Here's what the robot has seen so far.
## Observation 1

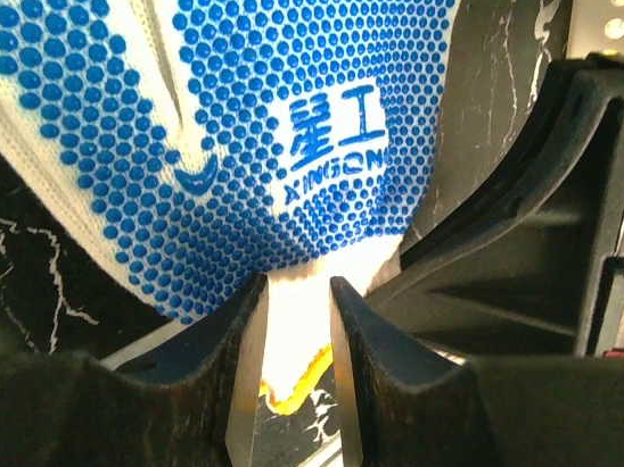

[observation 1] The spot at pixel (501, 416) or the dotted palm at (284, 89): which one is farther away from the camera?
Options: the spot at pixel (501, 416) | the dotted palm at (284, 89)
the dotted palm at (284, 89)
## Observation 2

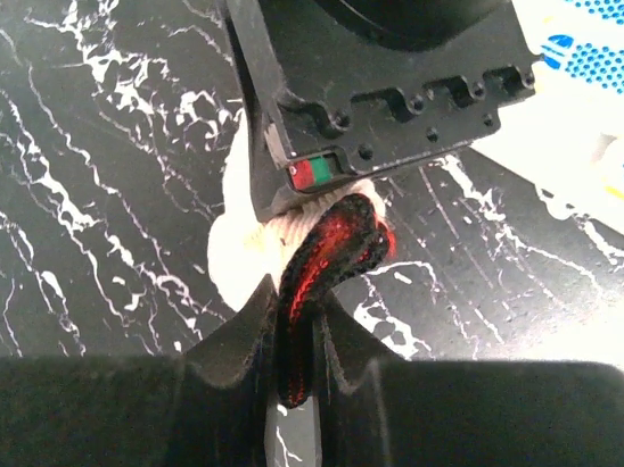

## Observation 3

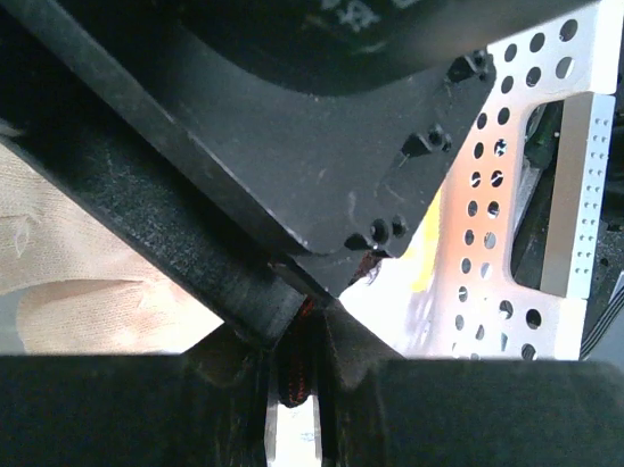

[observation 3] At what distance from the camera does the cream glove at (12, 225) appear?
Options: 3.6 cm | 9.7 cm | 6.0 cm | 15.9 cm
15.9 cm
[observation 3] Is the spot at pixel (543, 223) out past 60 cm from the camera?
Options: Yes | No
No
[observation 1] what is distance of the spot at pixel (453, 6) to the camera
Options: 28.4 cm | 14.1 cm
14.1 cm
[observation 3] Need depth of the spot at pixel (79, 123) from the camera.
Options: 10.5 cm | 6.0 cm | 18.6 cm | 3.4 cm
6.0 cm
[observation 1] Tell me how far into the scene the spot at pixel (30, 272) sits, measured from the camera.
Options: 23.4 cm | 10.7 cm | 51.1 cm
10.7 cm
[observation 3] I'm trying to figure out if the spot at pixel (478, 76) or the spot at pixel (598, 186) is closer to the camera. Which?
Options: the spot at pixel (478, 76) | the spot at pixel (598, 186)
the spot at pixel (478, 76)
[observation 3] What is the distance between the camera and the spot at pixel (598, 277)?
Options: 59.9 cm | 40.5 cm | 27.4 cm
27.4 cm
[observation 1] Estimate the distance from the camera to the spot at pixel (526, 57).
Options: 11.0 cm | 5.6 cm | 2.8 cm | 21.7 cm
21.7 cm
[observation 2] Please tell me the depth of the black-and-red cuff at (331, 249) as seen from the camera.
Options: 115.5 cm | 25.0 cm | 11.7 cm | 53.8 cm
11.7 cm
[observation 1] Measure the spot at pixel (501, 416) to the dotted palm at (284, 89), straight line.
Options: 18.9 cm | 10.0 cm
10.0 cm
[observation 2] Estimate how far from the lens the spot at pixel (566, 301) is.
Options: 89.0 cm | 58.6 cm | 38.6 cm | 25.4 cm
25.4 cm
